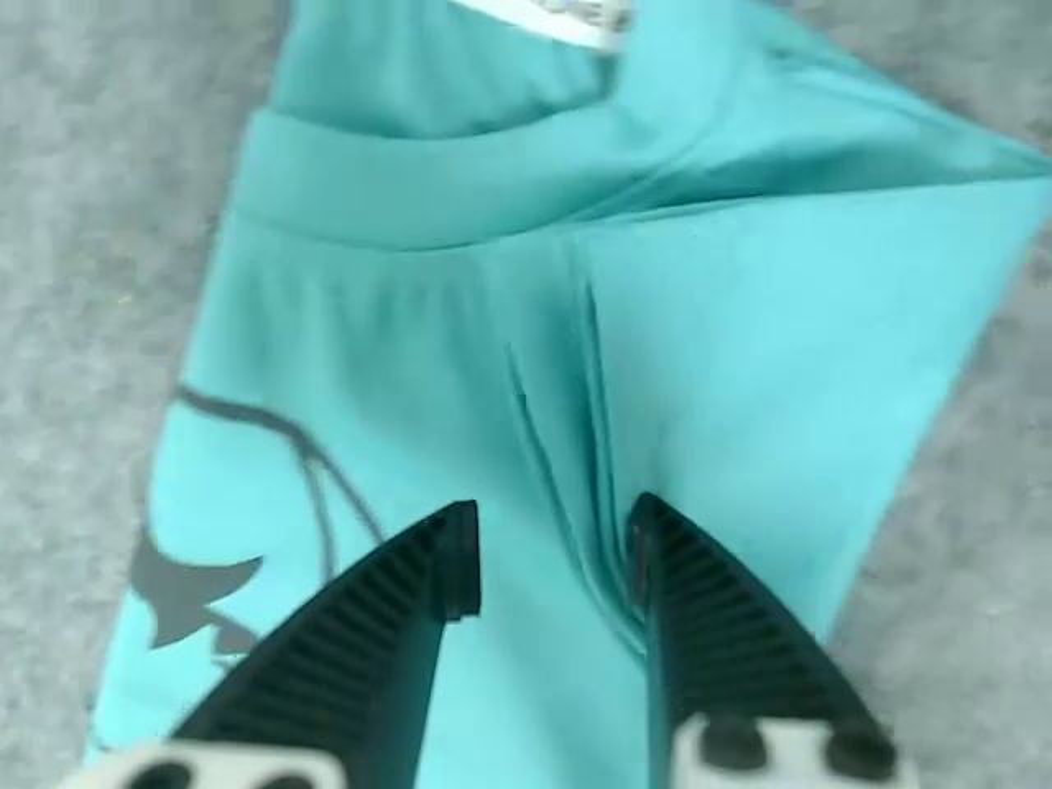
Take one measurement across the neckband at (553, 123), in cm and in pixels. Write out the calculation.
Actual size ~ 9.7 cm
Endpoints: (242, 213), (732, 73)
Apparent size = sqrt((732 - 242)**2 + (213 - 73)**2) = 510 px
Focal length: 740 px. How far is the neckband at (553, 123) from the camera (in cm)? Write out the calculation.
Distance from the camera = focal length * actual size / apparent size = 740 * 9.7 / 510 = 14.1 cm
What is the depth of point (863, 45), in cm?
13.1
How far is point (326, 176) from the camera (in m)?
0.140
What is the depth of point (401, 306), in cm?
14.1
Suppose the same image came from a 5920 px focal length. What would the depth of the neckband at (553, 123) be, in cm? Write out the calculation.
Distance from the camera = focal length * actual size / apparent size = 5920 * 9.7 / 510 = 112.6 cm
